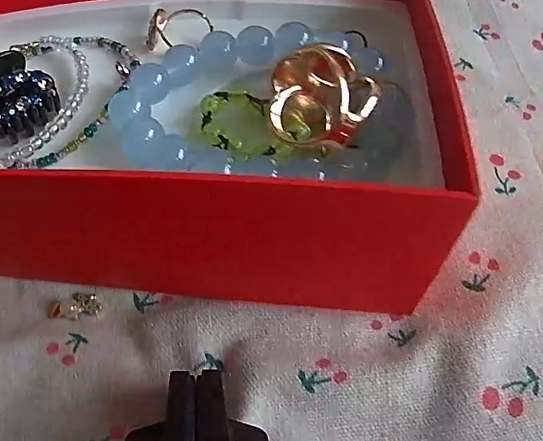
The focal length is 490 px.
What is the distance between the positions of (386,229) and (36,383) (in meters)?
0.104

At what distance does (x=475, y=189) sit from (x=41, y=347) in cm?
12.3

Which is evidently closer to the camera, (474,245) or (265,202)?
(265,202)

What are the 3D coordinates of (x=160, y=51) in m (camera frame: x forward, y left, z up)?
(0.147, 0.034, 0.055)

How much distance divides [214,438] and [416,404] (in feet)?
0.195

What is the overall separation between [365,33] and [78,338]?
12.7 cm

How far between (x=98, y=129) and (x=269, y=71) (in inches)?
1.99

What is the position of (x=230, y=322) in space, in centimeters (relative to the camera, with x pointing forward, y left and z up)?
(13.3, 1.1, -2.8)

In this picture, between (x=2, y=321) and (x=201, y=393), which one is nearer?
(x=201, y=393)

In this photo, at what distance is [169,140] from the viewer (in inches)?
4.66

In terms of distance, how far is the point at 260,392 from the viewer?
0.401 ft

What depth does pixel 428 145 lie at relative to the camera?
0.379 feet

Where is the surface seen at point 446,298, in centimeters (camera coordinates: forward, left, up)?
(13.5, -5.1, -2.2)

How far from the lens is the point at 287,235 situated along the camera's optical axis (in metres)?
0.105

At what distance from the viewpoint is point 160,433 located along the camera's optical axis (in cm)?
9.1

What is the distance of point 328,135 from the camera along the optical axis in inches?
4.20

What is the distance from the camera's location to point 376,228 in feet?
0.327

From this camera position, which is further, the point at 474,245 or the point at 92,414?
the point at 474,245

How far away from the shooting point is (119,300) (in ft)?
0.448

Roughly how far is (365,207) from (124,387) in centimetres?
8.1

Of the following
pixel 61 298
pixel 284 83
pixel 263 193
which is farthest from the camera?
pixel 61 298

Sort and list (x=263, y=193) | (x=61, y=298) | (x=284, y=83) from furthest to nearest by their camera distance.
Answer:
(x=61, y=298)
(x=284, y=83)
(x=263, y=193)

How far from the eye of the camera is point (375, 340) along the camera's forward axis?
12.9 cm
